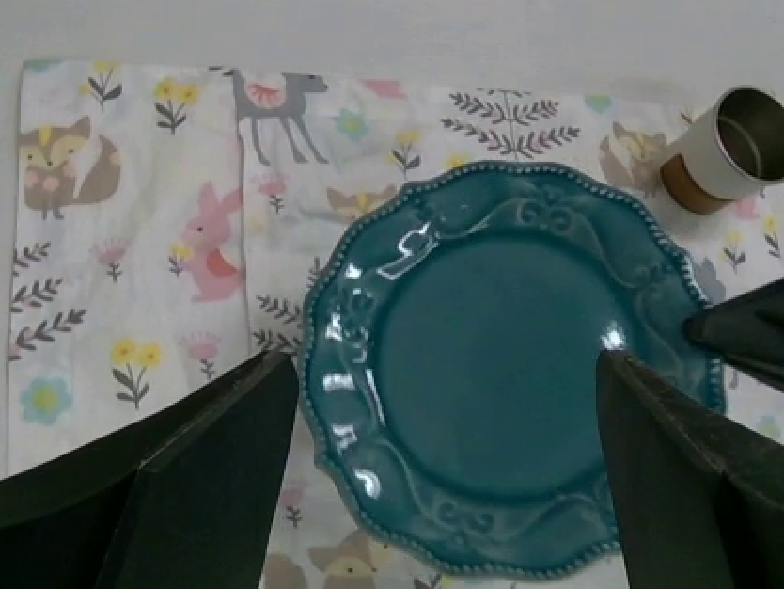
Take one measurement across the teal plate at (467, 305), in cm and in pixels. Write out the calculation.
Physical size ≈ 19.7 cm
Edges: (373, 533), (627, 197)
Size in pixels = sqrt((627 - 373)^2 + (533 - 197)^2) = 421 px
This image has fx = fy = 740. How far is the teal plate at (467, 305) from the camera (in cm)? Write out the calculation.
Depth = focal length * physical size / size in pixels = 740 * 19.7 / 421 = 34.6 cm
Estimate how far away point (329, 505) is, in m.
0.44
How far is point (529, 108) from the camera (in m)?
0.56
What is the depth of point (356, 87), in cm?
51.9
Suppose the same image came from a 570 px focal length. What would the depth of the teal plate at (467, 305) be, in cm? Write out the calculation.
Depth = focal length * physical size / size in pixels = 570 * 19.7 / 421 = 26.7 cm
